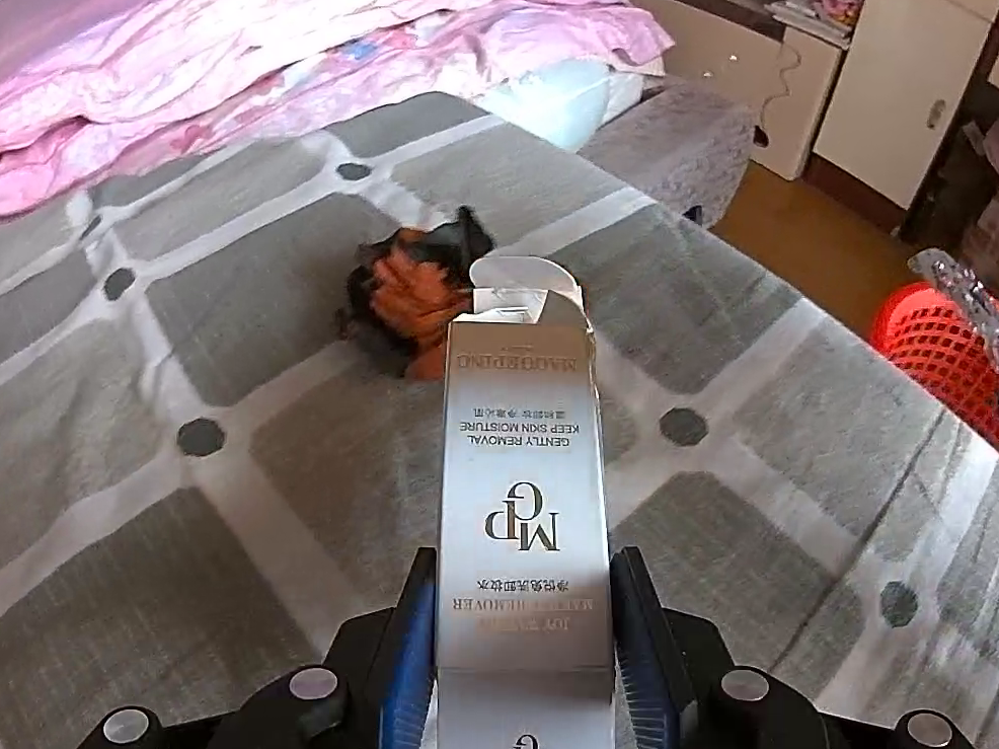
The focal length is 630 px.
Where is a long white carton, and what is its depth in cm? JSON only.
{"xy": [526, 635], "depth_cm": 10.4}
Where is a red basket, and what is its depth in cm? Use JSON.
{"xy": [920, 329], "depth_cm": 36.6}
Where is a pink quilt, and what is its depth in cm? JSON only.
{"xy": [177, 36], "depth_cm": 53.8}
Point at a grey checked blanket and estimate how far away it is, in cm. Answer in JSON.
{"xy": [104, 466], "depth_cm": 18.0}
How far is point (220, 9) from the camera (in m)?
0.558
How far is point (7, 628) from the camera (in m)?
0.142
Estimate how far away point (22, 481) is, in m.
0.172
